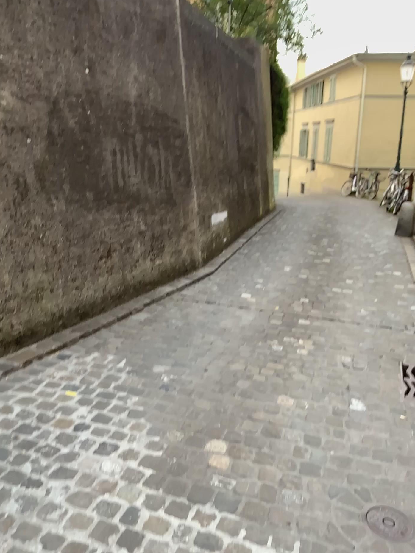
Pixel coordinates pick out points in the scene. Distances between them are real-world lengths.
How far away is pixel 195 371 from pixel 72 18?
101 inches

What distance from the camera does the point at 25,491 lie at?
1.83 metres

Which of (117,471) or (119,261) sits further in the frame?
(119,261)

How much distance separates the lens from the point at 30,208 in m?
3.03

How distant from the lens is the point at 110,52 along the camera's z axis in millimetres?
3734

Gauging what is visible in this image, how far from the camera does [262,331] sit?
11.7 ft

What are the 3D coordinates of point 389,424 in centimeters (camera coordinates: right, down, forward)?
(91, 74, 239)

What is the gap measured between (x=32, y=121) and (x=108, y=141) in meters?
0.80

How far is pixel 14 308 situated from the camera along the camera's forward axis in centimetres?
296

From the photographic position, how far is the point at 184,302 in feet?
13.7

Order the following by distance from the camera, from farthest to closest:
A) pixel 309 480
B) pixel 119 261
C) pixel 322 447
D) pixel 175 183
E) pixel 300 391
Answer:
pixel 175 183, pixel 119 261, pixel 300 391, pixel 322 447, pixel 309 480

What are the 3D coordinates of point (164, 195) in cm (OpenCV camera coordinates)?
(-41, -78, 459)

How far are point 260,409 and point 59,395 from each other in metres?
1.06

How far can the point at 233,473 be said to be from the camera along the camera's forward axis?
1.98m

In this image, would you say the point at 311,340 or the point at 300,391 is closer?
the point at 300,391

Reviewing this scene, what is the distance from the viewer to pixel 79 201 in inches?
137

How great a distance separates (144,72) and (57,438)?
3230 millimetres

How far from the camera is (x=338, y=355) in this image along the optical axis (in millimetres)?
3180

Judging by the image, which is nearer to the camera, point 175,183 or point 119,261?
point 119,261

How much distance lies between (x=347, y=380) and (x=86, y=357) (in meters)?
1.59

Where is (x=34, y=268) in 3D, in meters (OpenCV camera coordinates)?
(-1.11, -0.05, 3.09)

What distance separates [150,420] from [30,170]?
1.76 m

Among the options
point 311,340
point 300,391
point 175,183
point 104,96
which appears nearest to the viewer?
point 300,391
